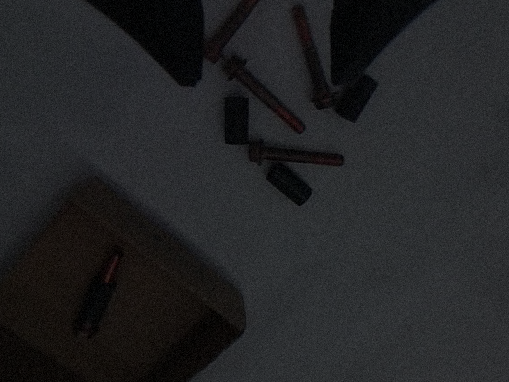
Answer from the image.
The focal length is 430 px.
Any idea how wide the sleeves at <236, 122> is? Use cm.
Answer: 1.7
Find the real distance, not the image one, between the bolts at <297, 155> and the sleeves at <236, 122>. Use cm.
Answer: 5.5
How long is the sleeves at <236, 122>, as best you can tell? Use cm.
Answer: 3.4
